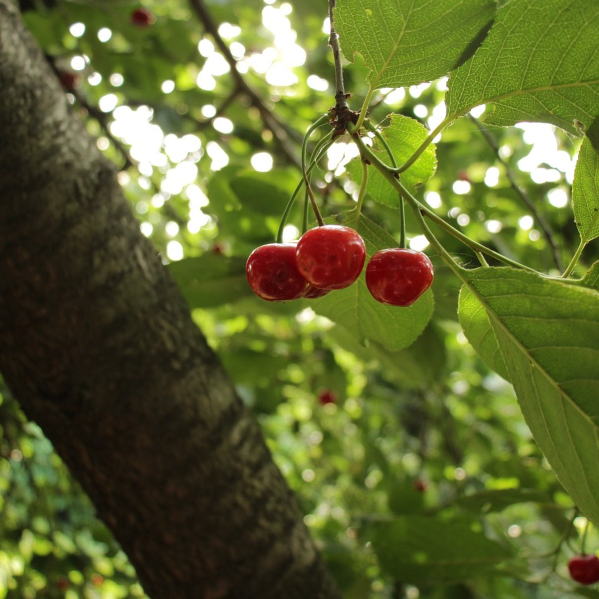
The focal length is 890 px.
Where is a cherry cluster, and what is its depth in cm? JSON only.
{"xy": [335, 268], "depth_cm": 24.5}
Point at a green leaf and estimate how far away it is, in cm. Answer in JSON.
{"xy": [432, 549], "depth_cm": 42.0}
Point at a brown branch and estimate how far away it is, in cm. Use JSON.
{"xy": [523, 196], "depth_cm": 38.2}
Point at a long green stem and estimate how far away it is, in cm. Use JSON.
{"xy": [429, 211], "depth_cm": 24.3}
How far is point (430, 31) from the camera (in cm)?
24.7
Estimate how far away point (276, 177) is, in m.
0.451
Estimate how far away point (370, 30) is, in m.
0.249
